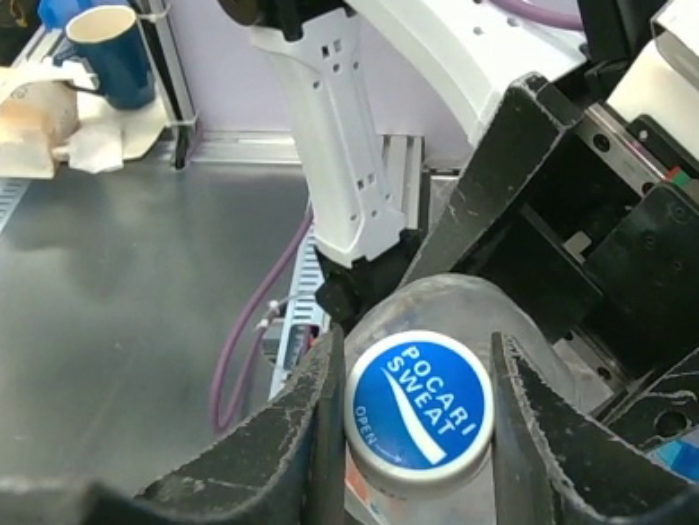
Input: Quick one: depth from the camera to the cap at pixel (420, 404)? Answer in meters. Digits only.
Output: 0.122
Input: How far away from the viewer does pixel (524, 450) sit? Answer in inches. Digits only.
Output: 3.4
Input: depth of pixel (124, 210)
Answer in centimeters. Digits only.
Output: 84.2
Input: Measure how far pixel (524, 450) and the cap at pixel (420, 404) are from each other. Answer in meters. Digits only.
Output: 0.037
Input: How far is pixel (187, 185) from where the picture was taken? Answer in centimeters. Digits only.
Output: 86.4
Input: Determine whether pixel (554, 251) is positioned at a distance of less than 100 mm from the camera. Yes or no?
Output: No.
